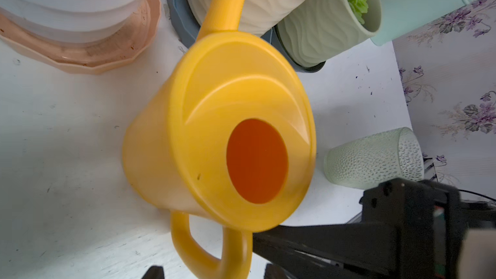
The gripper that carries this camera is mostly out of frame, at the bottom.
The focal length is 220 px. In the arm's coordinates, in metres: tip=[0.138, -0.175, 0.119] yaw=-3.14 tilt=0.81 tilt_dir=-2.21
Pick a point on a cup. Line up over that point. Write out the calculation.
Cup: at (381, 157)
Spot straight below the gripper: (147, 231)
Error right in the picture: about 0.252 m
Error up in the picture: about 0.067 m
Picture right, in the arm's axes = (cos(yaw), sin(yaw)) = (cos(-3.14), sin(-3.14)) = (-1.000, -0.002)
Picture up, in the arm's axes = (-sin(yaw), cos(yaw)) = (0.002, -1.000)
Move = error right * picture right + error up * picture up = 0.252 * (-1.000, -0.002) + 0.067 * (0.002, -1.000) = (-0.252, -0.068) m
Target = tip + move = (0.138, -0.175) + (-0.252, -0.068) = (-0.114, -0.243) m
Length of the move = sqrt((-0.252)^2 + (-0.068)^2) = 0.261 m
Lined up before moving (within 0.02 m)? 0.261 >= 0.02, so no
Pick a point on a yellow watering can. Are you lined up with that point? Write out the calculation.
Yellow watering can: at (218, 146)
Spot straight below the gripper: (147, 231)
Error right in the picture: about -0.002 m
Error up in the picture: about 0.051 m
Picture right, in the arm's axes = (cos(yaw), sin(yaw)) = (cos(-3.14), sin(-3.14)) = (-1.000, -0.002)
Picture up, in the arm's axes = (-sin(yaw), cos(yaw)) = (0.002, -1.000)
Move = error right * picture right + error up * picture up = -0.002 * (-1.000, -0.002) + 0.051 * (0.002, -1.000) = (0.002, -0.051) m
Target = tip + move = (0.138, -0.175) + (0.002, -0.051) = (0.140, -0.226) m
Length of the move = sqrt(0.002^2 + (-0.051)^2) = 0.051 m
Lined up (within 0.02 m)? 0.051 >= 0.02, so no
